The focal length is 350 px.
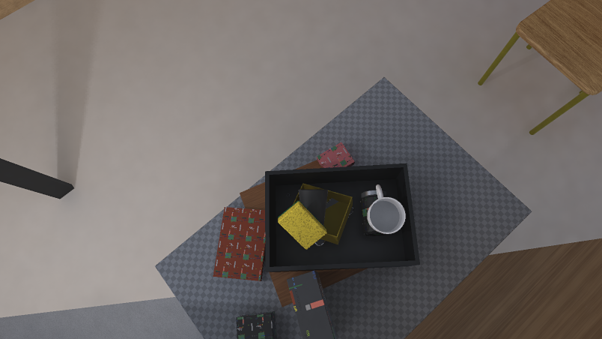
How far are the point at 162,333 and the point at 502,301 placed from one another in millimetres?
1061

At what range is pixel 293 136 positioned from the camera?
194.4 centimetres

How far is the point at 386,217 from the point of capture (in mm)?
917

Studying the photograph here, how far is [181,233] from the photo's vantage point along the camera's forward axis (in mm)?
1835

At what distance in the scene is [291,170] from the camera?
94.5cm

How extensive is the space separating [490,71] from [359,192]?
1.276 metres

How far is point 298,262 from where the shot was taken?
38.85 inches

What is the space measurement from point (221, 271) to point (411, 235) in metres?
0.525

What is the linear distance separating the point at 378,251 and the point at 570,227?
1308mm

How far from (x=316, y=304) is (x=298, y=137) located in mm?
1280

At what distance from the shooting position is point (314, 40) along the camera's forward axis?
83.44 inches

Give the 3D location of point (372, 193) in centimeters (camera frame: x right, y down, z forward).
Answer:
(19.6, 6.5, 95.4)

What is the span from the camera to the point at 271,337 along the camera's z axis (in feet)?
2.905

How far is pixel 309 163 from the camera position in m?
1.074

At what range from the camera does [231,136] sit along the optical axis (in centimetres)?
197.6

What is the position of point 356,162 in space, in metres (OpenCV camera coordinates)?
(0.171, -0.021, 1.064)

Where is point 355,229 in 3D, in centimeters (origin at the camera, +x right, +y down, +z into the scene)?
(15.6, 17.3, 100.0)

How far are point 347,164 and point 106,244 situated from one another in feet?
4.800
